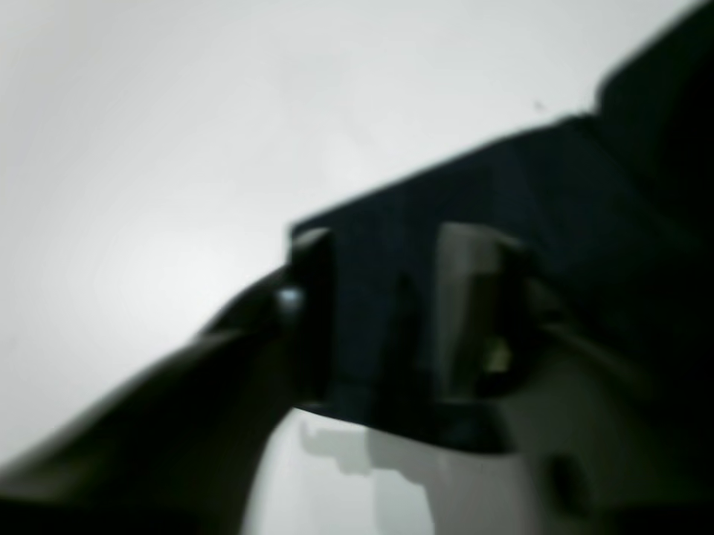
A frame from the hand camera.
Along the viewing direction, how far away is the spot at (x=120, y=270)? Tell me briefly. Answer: The camera is separated from the spot at (x=120, y=270) by 27.3 cm.
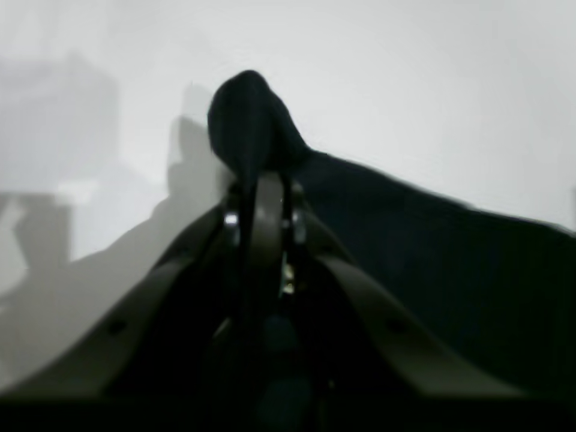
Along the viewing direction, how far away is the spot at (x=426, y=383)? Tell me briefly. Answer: The camera is separated from the spot at (x=426, y=383) by 5.3 cm.
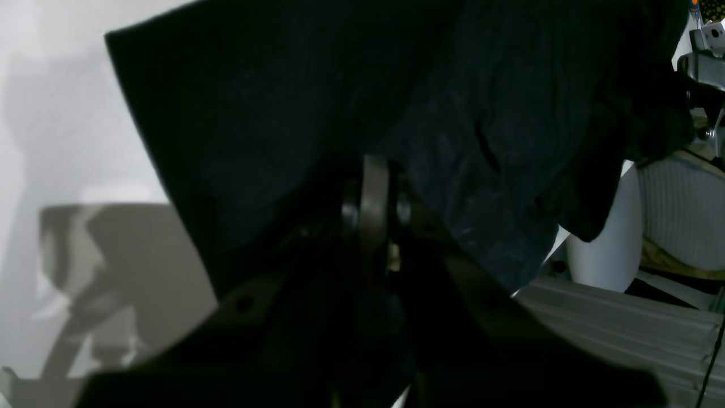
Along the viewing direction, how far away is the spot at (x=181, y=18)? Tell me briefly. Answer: The camera is separated from the spot at (x=181, y=18) by 10.9 cm.
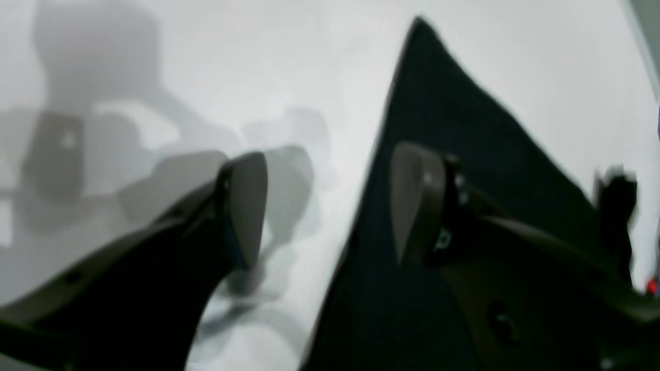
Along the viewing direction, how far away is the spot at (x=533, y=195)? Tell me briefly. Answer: The camera is separated from the spot at (x=533, y=195) by 29.4 cm.
